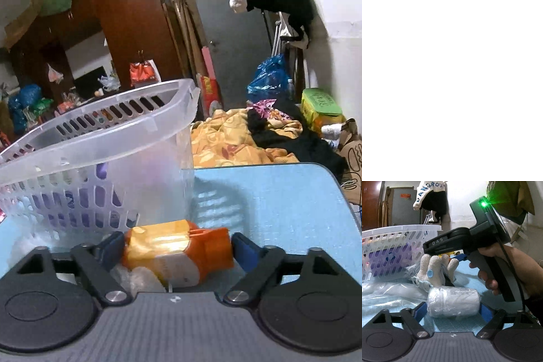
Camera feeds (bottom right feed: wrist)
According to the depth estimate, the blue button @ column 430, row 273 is 16.3 centimetres from the camera.
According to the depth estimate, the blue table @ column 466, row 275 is 29.0 centimetres from the camera.
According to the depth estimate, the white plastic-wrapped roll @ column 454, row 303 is 12.7 centimetres from the camera.
